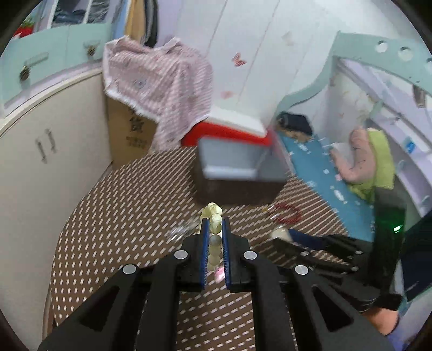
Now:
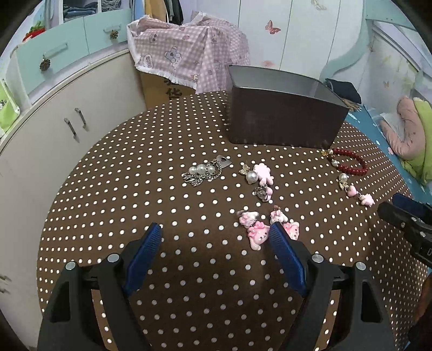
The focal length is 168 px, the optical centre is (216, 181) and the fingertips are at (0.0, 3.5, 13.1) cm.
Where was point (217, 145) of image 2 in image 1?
[189, 206]
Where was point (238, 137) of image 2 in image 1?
[202, 197]
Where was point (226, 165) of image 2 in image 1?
[196, 225]
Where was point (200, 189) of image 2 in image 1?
[179, 245]
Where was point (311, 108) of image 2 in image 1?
[255, 185]
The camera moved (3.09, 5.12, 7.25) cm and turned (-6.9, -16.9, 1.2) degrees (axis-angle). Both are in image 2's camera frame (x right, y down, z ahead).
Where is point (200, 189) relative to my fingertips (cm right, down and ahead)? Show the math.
In image 1: (179, 245)
Lens distortion: too large to triangulate
Depth ≈ 14.9 cm
Right of the camera = (x - centre x) · depth / focal length = (200 - 216) · 14.9 / 168 = -1.4 cm
Down from the camera = (y - centre y) · depth / focal length = (189 - 181) · 14.9 / 168 = 0.7 cm
From the fingertips = (right, down, depth) - fingertips = (-1.4, 0.7, 14.9) - (0.0, 3.5, 13.1) = (-1.4, -2.8, 1.8) cm
Between the fingers? no
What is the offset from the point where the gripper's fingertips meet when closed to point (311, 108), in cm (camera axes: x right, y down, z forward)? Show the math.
In image 1: (255, 185)
Lens distortion: too large to triangulate
Depth ≈ 14.4 cm
Right of the camera ≈ 10.0 cm
Down from the camera ≈ -7.6 cm
From the fingertips = (right, down, depth) - fingertips = (10.0, -7.6, 14.4) - (0.0, 3.5, 13.1) = (10.0, -11.1, 1.3) cm
Between the fingers? no
